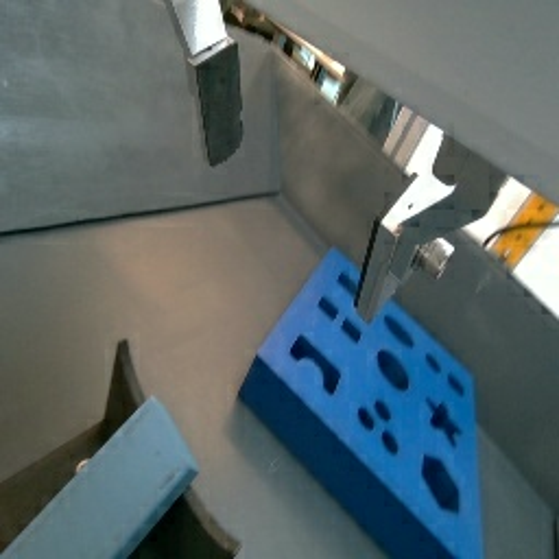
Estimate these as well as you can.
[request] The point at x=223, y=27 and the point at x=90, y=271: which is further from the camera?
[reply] The point at x=90, y=271
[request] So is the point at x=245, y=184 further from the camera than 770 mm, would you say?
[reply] No
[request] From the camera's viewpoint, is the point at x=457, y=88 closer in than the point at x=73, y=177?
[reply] Yes
